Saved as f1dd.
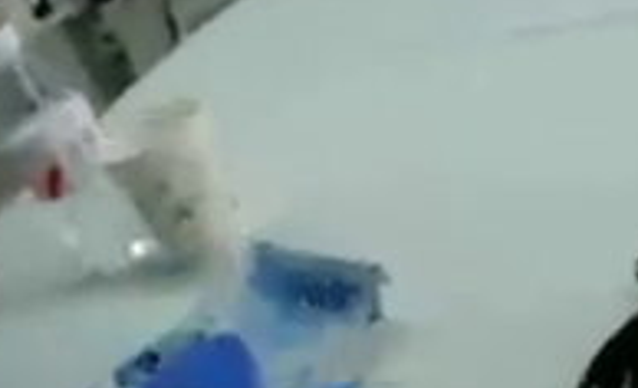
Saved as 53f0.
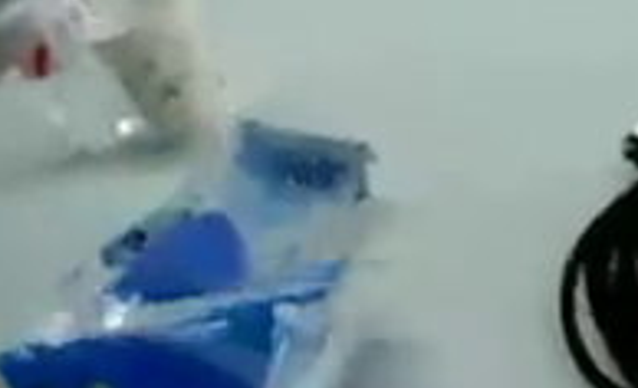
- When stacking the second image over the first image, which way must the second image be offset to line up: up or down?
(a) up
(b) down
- b
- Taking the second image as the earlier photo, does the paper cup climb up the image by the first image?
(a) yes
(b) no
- b
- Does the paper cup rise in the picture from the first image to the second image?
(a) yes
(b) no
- a
